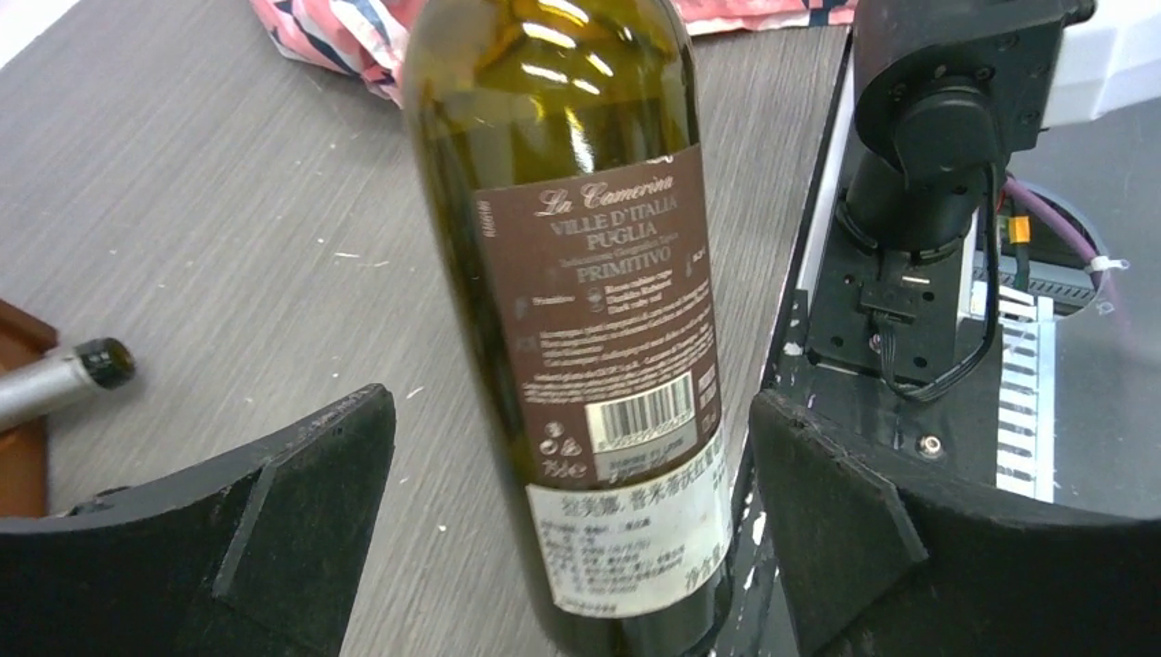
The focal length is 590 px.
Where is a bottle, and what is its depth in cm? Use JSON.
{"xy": [549, 101], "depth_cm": 12.4}
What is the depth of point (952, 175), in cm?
25.1
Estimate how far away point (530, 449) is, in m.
0.15
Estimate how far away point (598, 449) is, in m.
0.15
